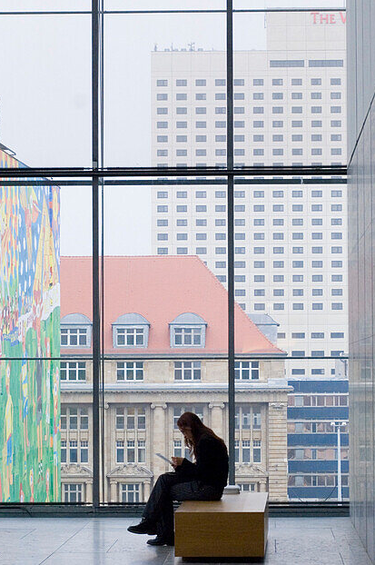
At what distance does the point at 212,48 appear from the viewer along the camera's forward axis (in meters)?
11.1

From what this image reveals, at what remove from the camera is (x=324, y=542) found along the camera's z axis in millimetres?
8849

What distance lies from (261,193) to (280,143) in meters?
0.54

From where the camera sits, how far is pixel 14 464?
1095 cm

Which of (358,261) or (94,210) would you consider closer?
(358,261)

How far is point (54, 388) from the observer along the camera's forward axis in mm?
10993

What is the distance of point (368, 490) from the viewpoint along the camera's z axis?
8207 mm

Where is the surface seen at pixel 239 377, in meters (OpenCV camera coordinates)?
(0.51, 0.94, 10.82)

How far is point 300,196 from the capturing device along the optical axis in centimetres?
1093

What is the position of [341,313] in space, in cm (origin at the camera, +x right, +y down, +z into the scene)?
(151, 31, 1068)

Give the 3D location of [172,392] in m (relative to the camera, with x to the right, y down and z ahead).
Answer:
(-0.14, 1.10, 10.87)

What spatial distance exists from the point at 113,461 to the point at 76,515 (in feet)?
2.05

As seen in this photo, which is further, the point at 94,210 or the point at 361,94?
the point at 94,210

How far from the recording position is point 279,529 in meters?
9.62

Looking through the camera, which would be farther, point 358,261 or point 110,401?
point 110,401

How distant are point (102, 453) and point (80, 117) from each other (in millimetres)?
3376

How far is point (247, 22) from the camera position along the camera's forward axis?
36.4 feet

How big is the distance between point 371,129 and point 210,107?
11.1ft

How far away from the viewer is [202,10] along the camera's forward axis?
438 inches

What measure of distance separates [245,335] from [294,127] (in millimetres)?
2141

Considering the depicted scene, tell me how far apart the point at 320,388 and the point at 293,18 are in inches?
147
